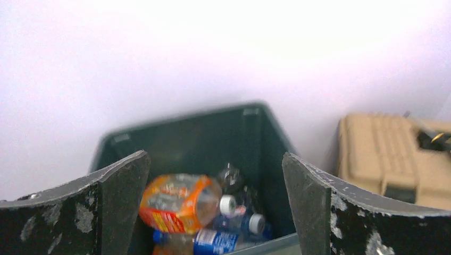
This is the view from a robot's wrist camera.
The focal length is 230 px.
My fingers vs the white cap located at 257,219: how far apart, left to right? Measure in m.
right 0.063

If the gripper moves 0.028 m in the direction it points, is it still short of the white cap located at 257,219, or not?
Yes

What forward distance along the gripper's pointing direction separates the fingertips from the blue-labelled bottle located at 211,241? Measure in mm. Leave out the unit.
15

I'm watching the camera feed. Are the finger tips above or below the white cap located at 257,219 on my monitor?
Above

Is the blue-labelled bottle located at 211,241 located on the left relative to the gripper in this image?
Yes

